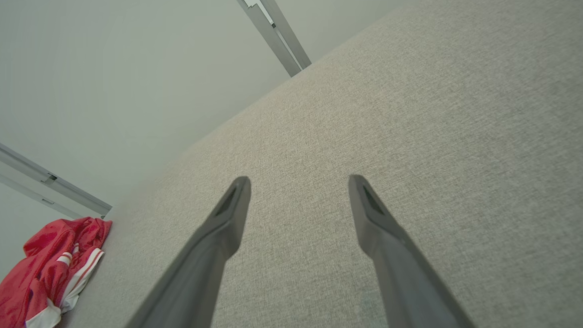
the surface at column 352, row 141 depth from viewpoint:
9.3 inches
camera range to the surface at column 523, row 195:
5.5 inches
distance from the surface at column 523, row 195 to the surface at column 114, row 251:
20.5 inches
distance camera to the surface at column 81, row 38:
25.7 inches
